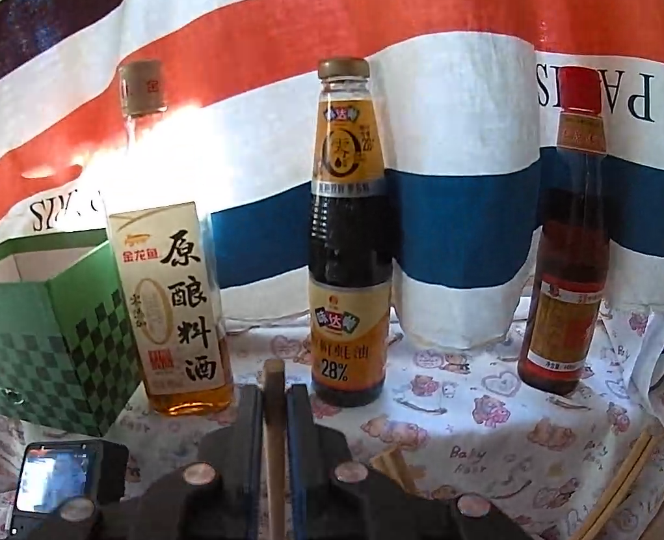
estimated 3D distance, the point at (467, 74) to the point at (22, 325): 31 centimeters
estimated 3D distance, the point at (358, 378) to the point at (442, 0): 25 centimeters
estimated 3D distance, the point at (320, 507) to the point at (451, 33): 21 centimeters
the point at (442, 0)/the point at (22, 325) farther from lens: the point at (22, 325)
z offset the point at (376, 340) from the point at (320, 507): 20 centimeters
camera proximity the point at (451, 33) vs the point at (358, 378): the point at (451, 33)
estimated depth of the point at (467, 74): 18 centimeters
